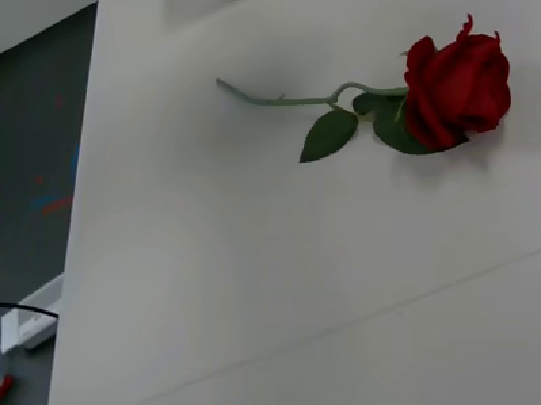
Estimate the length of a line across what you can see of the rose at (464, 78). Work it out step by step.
Physical span ≈ 7.7 cm
Endpoints: (404, 106), (508, 59)
Span in pixels = √((508 - 404)² + (106 - 59)²) = 114 px
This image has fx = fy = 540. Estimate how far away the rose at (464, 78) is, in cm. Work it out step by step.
Distance = focal length · physical span / span in pixels = 540 · 7.7 / 114 = 36.5 cm
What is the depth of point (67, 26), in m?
2.666
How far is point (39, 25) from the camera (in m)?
2.603
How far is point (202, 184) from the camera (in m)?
0.477
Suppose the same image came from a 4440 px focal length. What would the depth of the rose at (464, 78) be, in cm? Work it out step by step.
Distance = focal length · physical span / span in pixels = 4440 · 7.7 / 114 = 299.9 cm
